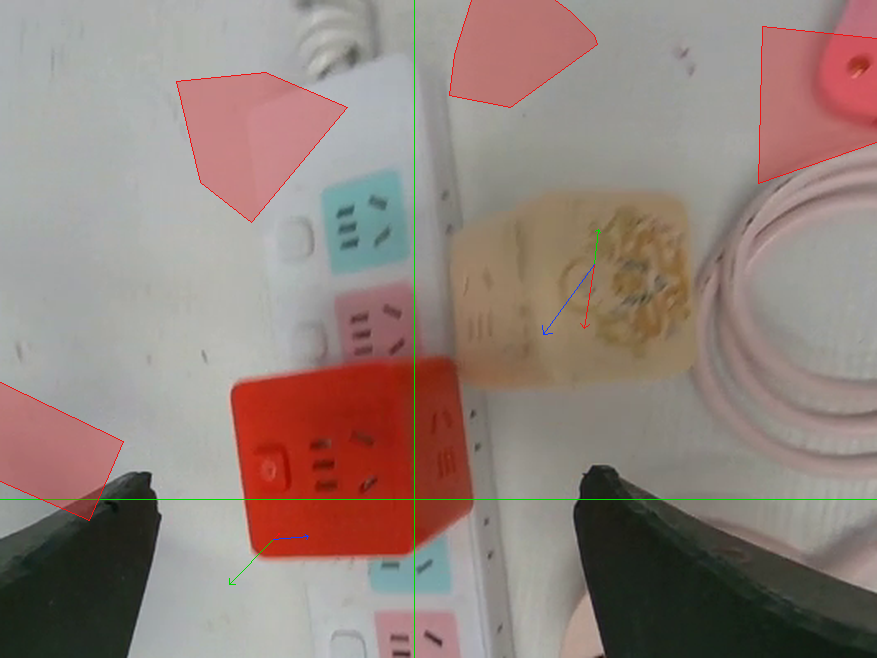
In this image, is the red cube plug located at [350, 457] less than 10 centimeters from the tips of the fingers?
yes
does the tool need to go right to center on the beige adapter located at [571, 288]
yes
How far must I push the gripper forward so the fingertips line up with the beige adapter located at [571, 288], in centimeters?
6.7
